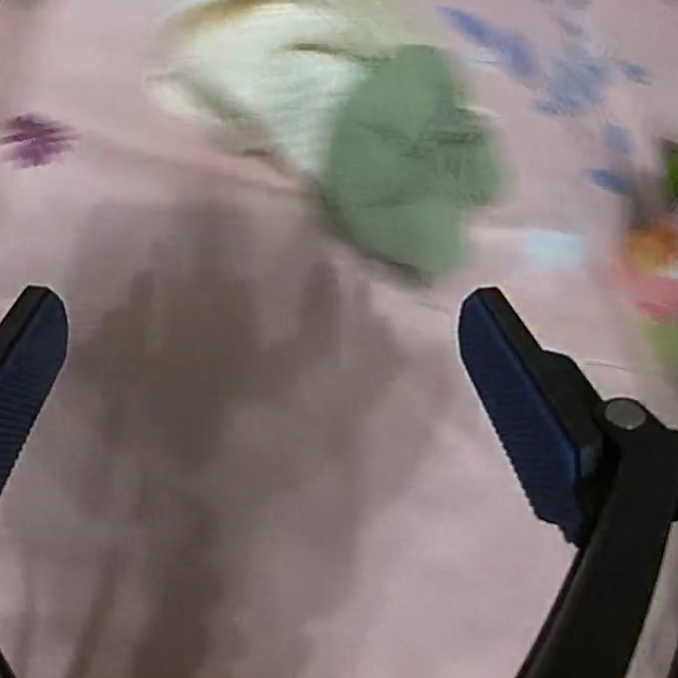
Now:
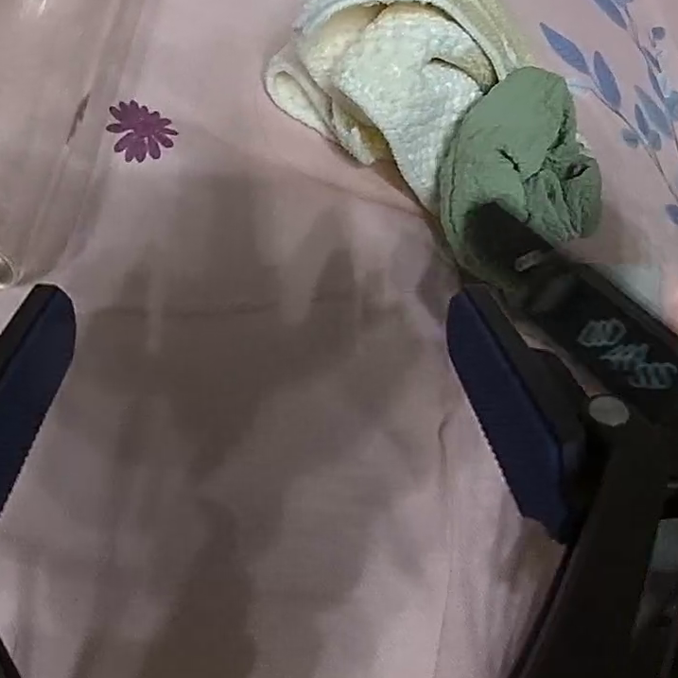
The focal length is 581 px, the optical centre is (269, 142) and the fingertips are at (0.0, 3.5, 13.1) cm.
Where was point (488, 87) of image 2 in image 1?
[373, 68]
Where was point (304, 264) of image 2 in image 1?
[192, 250]
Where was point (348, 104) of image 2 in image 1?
[221, 95]
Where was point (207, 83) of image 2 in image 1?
[95, 91]
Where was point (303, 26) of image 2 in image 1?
[164, 26]
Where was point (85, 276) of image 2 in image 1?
out of view
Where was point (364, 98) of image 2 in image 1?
[235, 88]
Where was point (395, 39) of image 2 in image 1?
[262, 28]
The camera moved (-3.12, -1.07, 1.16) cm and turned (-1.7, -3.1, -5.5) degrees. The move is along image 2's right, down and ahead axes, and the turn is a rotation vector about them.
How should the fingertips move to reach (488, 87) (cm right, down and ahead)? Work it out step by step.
In image 1: (373, 68)
Lens distortion: too large to triangulate
Estimated depth ≈ 21.9 cm
Right of the camera ≈ 8.7 cm
Down from the camera ≈ -2.2 cm
From the fingertips = (right, down, depth) − fingertips = (8.7, -2.2, 21.9) − (0.0, 3.5, 13.1) = (8.7, -5.7, 8.8) cm
If I closed now, would that point be between the fingertips? no
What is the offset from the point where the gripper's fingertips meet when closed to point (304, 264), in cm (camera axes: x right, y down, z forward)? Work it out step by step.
In image 1: (192, 250)
Lens distortion: small
With the camera's turn undone = (192, 250) rotated by (1.7, 3.1, 5.5) degrees = (215, 225)
Shift in x = 215 − 304 = -89 px
Pixels from centre = 215 − 269 = -54 px
Depth = (focal length × move right − pixels from centre × move ahead) / shift = (581 × (-3.12) − (-54) × 1.16) / (-89) = (-1812.72 − (-62.64)) / (-89) = -1750.08 / (-89) = 19.7 cm
Right of the camera = (x − centre x) × depth / focal length = (304 − 269) × 19.7 / 581 = 1.2 cm
Down from the camera = (y − centre y) × depth / focal length = (264 − 142) × 19.7 / 581 = 4.1 cm
From the fingertips = (right, down, depth) − fingertips = (1.2, 4.1, 19.7) − (0.0, 3.5, 13.1) = (1.2, 0.6, 6.6) cm
If I closed now, would that point be between the fingertips? no
